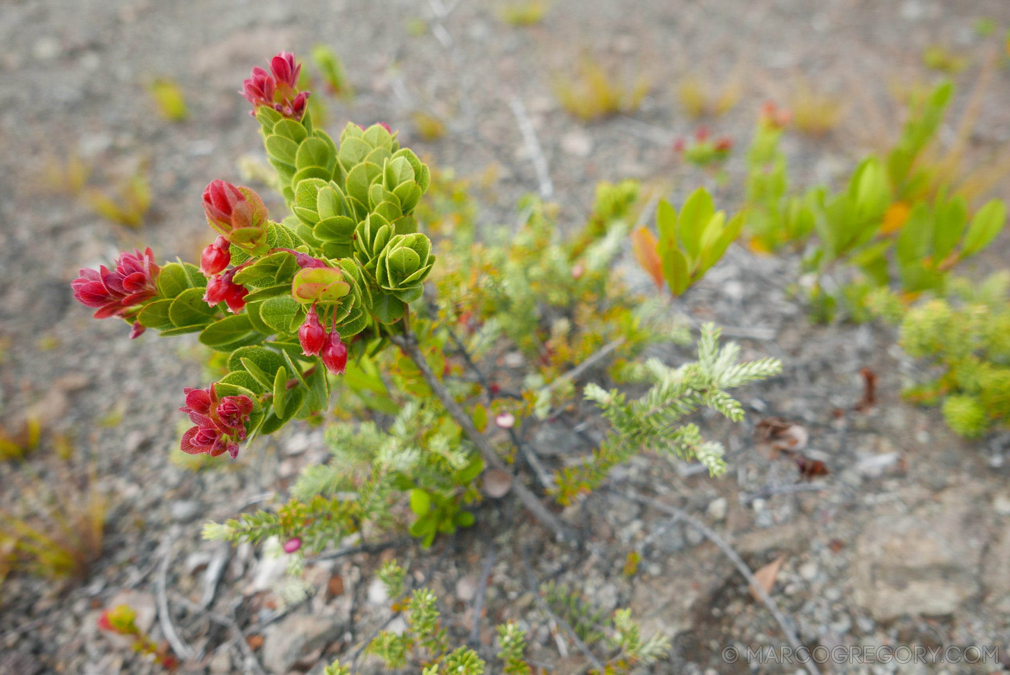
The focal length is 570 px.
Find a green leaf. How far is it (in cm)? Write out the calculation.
Location: (695, 220)
Edges: (678, 293), (702, 188)
Size in pixels = sqrt((702 - 678)^2 + (293 - 188)^2) = 108 px
Physical size ≈ 4.2 cm
Depth = focal length * physical size / size in pixels = 570 * 4.2 / 108 = 22.2 cm
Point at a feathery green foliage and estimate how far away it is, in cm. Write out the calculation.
Location: (667, 413)
Edges: (557, 485), (772, 358)
Size in pixels = sqrt((772 - 557)^2 + (485 - 358)^2) = 250 px
Physical size ≈ 8.6 cm
Depth = focal length * physical size / size in pixels = 570 * 8.6 / 250 = 19.6 cm
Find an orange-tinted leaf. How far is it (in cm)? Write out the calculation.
Location: (647, 254)
Edges: (638, 228), (662, 289)
Size in pixels = sqrt((662 - 638)^2 + (289 - 228)^2) = 66 px
Physical size ≈ 2.7 cm
Depth = focal length * physical size / size in pixels = 570 * 2.7 / 66 = 23.3 cm
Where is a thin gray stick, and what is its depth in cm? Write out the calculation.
Location: (477, 435)
Edges: (396, 336), (564, 540)
Size in pixels = sqrt((564 - 396)^2 + (540 - 336)^2) = 264 px
Physical size ≈ 9.7 cm
Depth = focal length * physical size / size in pixels = 570 * 9.7 / 264 = 20.9 cm
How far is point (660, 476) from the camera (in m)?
0.264
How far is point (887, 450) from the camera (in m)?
0.262
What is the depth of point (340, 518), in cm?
20.7
